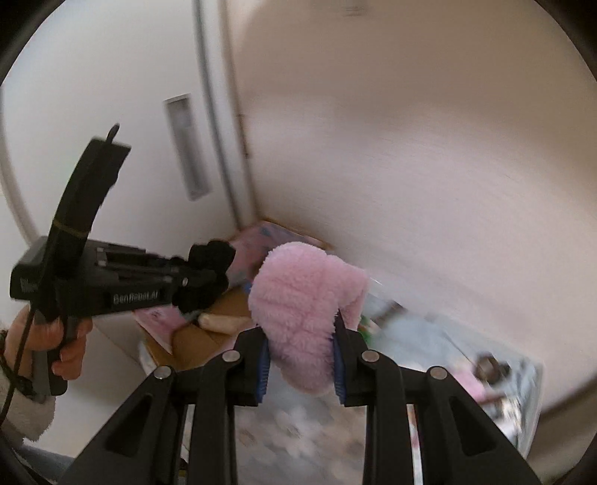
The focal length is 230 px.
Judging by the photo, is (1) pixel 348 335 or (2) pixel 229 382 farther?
(1) pixel 348 335

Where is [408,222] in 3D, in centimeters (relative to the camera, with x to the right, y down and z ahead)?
(16.0, -4.4, 29.6)

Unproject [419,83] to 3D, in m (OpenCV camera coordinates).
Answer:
(0.136, -0.188, 0.173)

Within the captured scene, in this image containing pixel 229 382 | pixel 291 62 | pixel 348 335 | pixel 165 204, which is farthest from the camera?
pixel 165 204

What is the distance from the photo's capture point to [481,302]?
0.259 m

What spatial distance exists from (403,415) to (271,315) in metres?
0.067

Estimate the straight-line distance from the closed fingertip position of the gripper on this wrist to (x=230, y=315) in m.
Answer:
0.291

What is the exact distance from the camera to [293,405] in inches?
11.27

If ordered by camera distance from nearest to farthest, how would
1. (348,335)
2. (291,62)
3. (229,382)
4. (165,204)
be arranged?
(229,382)
(348,335)
(291,62)
(165,204)

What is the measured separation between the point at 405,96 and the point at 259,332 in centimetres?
27.5

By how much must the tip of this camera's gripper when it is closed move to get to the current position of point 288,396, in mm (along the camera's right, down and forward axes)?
(-12, 179, 170)

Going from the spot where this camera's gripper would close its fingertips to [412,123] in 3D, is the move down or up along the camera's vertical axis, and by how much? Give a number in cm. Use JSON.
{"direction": "up", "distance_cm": 18.9}

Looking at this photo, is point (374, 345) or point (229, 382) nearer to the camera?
point (229, 382)

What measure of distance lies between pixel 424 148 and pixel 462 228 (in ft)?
0.373

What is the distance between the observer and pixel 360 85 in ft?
0.714

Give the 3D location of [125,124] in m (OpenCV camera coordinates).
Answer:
(-0.247, -0.187, 0.222)

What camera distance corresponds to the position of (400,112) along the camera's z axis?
0.213 m

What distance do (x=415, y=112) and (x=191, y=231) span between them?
407 millimetres

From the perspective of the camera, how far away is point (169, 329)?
34.1 centimetres

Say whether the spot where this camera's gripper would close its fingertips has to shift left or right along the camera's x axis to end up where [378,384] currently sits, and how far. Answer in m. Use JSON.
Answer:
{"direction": "right", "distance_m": 0.024}

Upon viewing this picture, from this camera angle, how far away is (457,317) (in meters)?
0.302

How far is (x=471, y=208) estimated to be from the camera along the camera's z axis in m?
0.217

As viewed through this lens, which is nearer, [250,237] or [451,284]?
[451,284]

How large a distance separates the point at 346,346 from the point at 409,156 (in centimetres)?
25.5

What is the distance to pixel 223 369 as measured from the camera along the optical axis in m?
0.066

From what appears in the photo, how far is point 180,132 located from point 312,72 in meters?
0.223

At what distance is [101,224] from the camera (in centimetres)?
25.6
